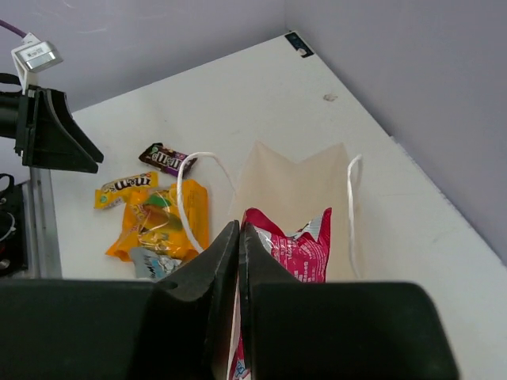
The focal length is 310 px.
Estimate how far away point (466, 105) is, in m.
0.460
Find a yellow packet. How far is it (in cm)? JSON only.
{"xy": [115, 193], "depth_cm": 61.0}
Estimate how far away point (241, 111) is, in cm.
72.6
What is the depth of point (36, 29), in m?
0.645
